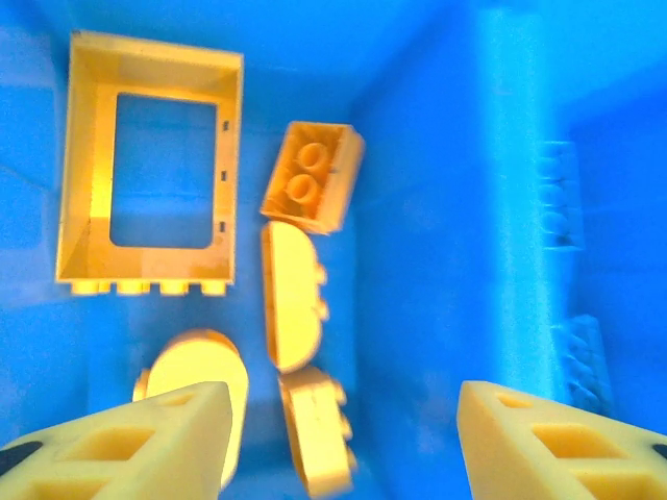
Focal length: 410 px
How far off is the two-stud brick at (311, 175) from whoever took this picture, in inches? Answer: 7.5 inches
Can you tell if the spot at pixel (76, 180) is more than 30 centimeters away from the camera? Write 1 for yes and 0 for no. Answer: 0
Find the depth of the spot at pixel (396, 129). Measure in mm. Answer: 171 millimeters
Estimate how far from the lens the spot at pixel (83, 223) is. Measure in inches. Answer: 6.7 inches
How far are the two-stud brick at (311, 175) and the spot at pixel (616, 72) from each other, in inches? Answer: 6.8 inches
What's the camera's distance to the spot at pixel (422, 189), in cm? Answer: 15.3 centimeters
